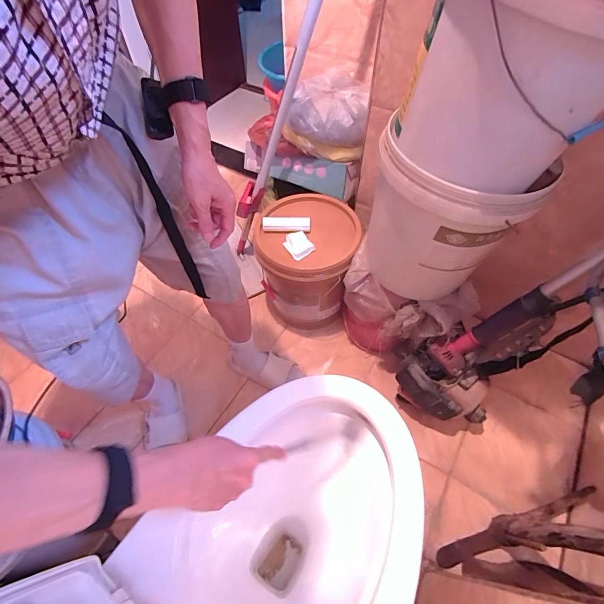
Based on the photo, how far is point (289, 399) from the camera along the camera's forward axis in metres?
0.607

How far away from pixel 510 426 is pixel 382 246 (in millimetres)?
678

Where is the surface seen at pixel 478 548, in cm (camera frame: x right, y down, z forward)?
(41.4, 57.8, 80.6)

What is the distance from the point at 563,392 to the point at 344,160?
94.8 cm

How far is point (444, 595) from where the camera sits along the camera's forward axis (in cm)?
64.9

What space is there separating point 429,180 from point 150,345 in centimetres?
100.4

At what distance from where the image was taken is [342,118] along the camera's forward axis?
963 mm

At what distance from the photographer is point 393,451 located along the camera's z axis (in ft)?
1.814

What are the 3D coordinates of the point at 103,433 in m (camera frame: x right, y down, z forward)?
(-0.582, 0.385, 1.009)

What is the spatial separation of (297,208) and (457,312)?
526 mm

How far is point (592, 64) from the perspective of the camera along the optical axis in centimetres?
40.2

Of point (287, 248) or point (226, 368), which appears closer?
point (287, 248)

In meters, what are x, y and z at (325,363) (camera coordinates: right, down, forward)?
(0.074, 0.200, 1.111)

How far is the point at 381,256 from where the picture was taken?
2.594 feet

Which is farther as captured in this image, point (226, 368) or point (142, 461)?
point (226, 368)

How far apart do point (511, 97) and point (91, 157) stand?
536 mm

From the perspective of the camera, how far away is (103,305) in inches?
20.85

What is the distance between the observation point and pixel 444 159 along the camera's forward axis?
1.735 ft

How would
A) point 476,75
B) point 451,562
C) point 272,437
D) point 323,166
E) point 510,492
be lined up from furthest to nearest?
point 323,166
point 510,492
point 451,562
point 272,437
point 476,75

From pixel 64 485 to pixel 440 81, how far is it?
2.059 ft

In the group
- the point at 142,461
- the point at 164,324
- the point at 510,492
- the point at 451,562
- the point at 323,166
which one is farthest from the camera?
the point at 164,324

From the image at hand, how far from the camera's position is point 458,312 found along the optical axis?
0.842 metres

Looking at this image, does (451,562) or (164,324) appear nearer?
(451,562)
